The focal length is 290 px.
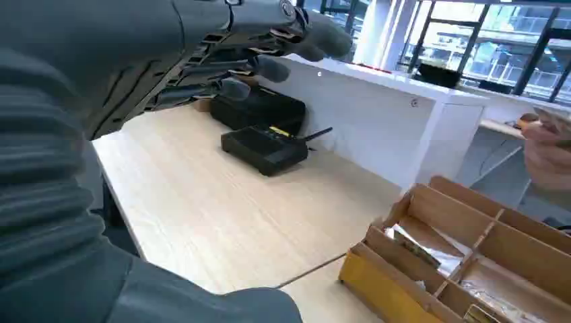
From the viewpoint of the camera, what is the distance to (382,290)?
333 millimetres

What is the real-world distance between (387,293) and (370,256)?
44 millimetres

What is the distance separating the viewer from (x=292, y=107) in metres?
0.85

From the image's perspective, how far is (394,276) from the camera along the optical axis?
12.59 inches

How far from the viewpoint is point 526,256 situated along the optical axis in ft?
1.08

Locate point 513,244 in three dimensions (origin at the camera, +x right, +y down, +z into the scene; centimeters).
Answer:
(25.8, 9.1, 33.4)

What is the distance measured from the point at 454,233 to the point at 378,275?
12.6 cm

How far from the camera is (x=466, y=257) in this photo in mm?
326

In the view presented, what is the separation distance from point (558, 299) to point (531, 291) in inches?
0.91

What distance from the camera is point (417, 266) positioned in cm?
32.5

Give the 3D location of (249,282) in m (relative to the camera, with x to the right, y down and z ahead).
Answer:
(-0.053, 0.144, 0.358)

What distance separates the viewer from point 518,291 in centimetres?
32.9

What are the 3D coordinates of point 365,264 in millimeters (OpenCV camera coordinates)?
(87, 117, 346)

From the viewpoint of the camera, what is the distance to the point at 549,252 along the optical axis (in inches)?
12.31

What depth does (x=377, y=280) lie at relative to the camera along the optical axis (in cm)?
33.6
